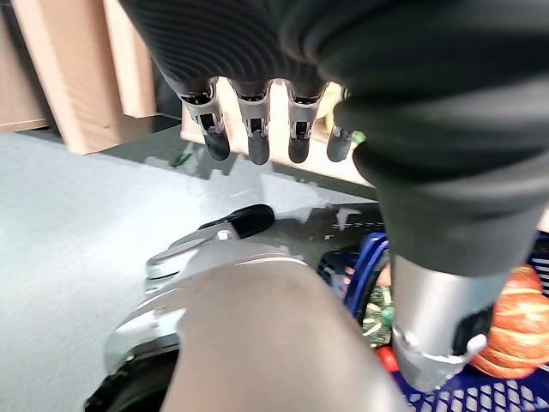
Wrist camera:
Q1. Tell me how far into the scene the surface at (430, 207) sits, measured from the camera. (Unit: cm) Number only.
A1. 5.5

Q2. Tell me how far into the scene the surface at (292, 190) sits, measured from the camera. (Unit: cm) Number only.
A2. 66.5

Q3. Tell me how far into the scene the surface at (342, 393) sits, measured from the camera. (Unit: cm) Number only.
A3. 9.5

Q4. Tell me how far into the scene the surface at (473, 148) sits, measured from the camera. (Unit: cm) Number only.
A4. 4.5

